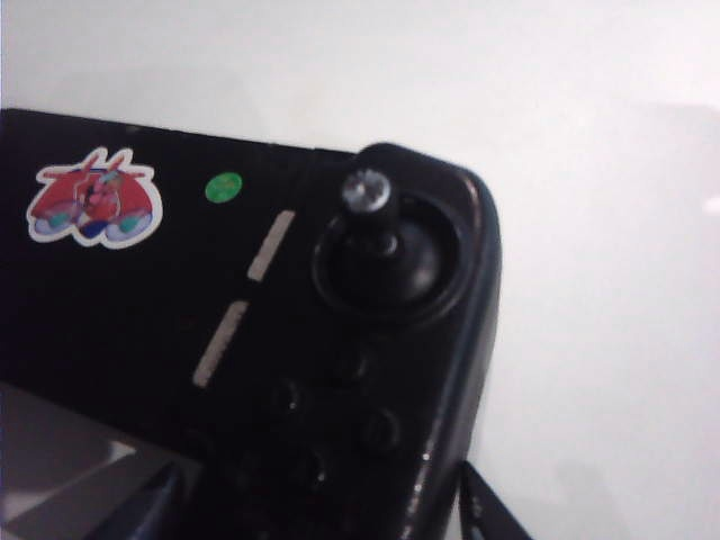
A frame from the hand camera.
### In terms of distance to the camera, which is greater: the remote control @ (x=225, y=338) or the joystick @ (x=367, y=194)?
the remote control

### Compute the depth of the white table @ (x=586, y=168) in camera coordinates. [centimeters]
14.1 cm

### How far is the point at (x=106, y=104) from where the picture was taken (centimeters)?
21.0 cm

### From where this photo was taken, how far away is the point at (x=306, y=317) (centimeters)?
9.6 cm

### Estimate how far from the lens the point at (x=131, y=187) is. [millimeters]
137 mm

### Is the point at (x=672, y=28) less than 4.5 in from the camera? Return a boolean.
false

